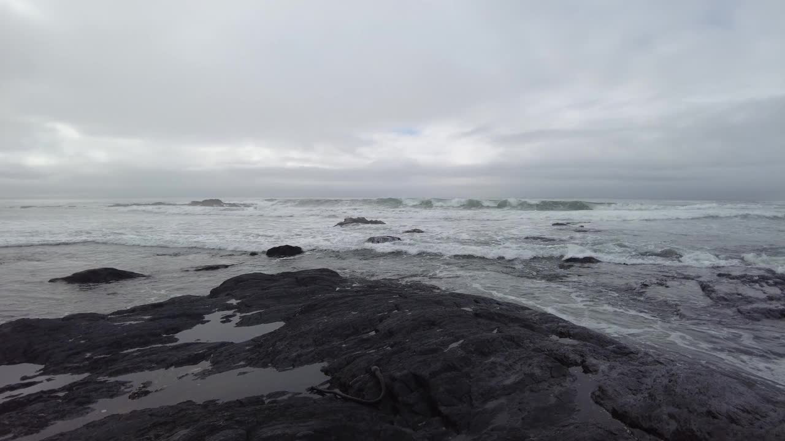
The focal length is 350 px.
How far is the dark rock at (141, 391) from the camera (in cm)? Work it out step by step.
Edges: (128, 398), (151, 390)
Physical size ≈ 26.4 cm
Apparent size = √((151 − 128)² + (398 − 390)²) = 24 px
Distance from the camera = focal length × physical size / apparent size = 350 × 26.4 / 24 = 385.0 cm
